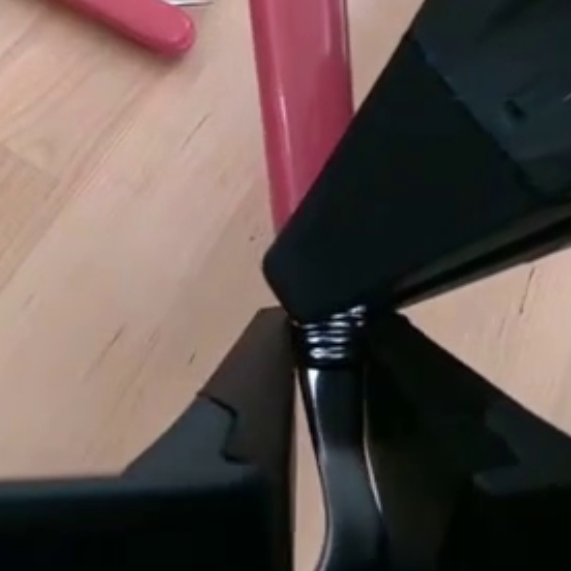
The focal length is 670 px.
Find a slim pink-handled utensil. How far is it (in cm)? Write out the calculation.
Position in the image: (311, 98)
Endpoints: (256, 49), (346, 40)
Apparent size = sqrt((346 - 256)^2 + (49 - 40)^2) = 90 px
True size: about 1.4 cm
Distance from the camera = focal length * true size / apparent size = 670 * 1.4 / 90 = 10.4 cm
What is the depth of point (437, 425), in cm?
6.8
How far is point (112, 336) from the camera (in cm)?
20.6
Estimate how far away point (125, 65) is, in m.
0.237
